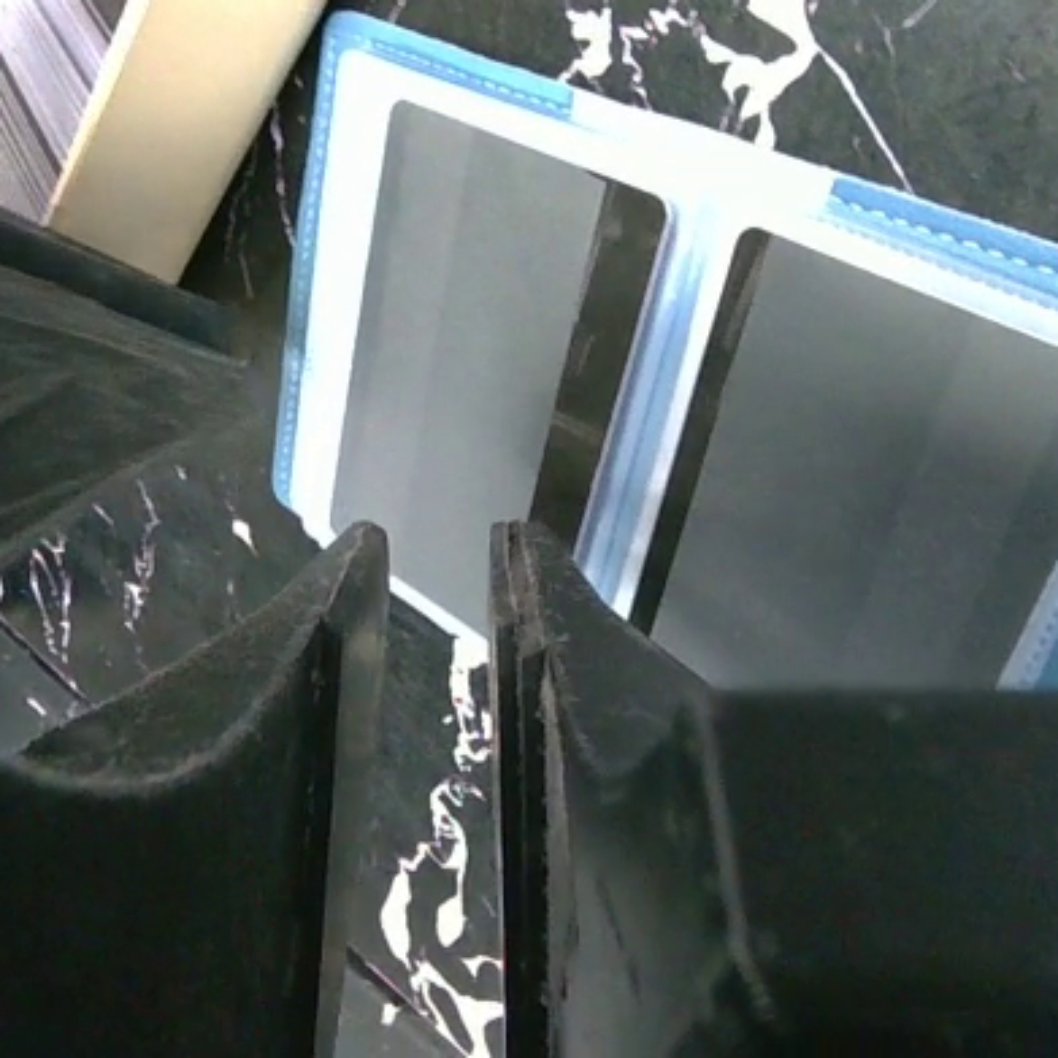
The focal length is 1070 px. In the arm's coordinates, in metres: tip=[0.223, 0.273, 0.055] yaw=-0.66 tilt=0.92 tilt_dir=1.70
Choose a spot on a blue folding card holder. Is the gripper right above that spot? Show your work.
Blue folding card holder: pixel (856, 434)
Where the gripper would land: (580, 479)
Gap right in the image ≈ 0.045 m
Gap up in the image ≈ 0.017 m
Image right, in the arm's axes = (cos(yaw), sin(yaw)) = (cos(-0.66), sin(-0.66)) = (0.790, -0.613)
Image up, in the arm's axes = (-sin(yaw), cos(yaw)) = (0.613, 0.790)
Move = gap right × image right + gap up × image up = 0.045 × (0.790, -0.613) + 0.017 × (0.613, 0.790) = (0.046, -0.014) m
Goal = tip + move = (0.223, 0.273) + (0.046, -0.014) = (0.269, 0.259) m
Distance to move = √(0.046² + (-0.014)²) = 0.048 m
Lined up (within 0.02 m)? 0.048 ≥ 0.02, so no
